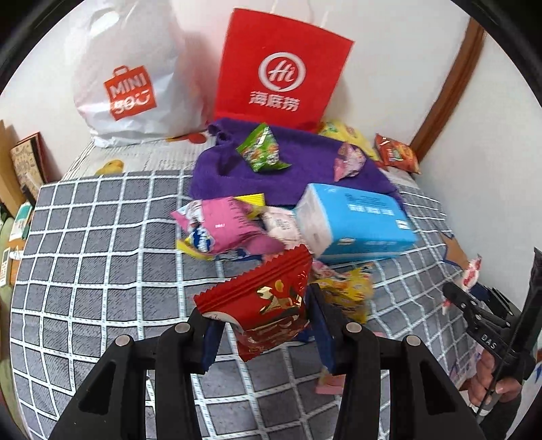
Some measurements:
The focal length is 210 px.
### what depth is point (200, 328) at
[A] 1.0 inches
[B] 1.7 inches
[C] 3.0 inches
C

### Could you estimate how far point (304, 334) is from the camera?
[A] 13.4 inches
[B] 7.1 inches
B

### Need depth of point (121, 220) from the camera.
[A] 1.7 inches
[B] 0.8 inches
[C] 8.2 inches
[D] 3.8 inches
C

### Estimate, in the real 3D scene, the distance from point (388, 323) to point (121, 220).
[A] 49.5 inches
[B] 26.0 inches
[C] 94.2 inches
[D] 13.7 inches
D

